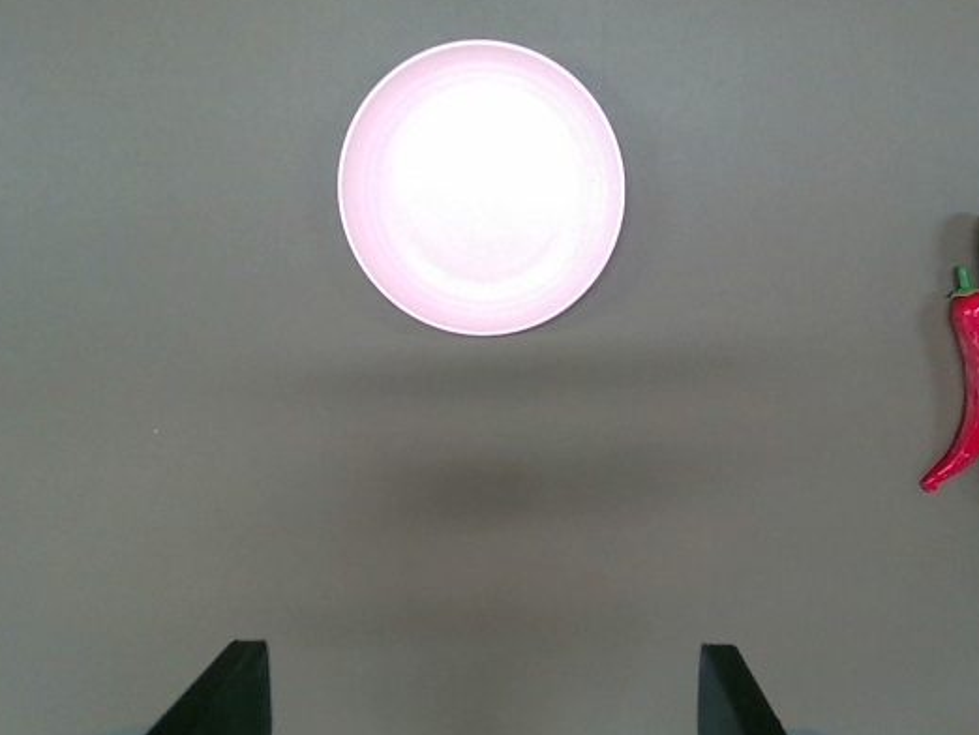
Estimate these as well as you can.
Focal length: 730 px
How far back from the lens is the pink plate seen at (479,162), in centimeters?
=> 50.7 centimeters
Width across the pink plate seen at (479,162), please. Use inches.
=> 7.7 inches
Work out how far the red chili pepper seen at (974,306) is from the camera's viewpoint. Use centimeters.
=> 51.8 centimeters
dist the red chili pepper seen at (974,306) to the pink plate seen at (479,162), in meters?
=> 0.368 meters
